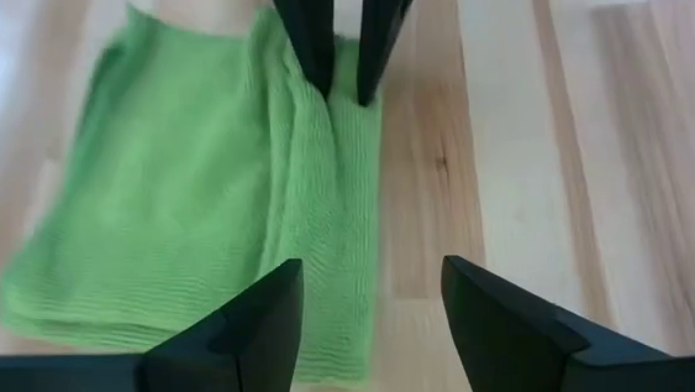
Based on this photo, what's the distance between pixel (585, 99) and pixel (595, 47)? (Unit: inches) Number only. 1.3
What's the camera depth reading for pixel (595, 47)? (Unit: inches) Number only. 8.3
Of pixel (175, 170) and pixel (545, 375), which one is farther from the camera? pixel (175, 170)
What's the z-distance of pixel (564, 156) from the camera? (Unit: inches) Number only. 7.5
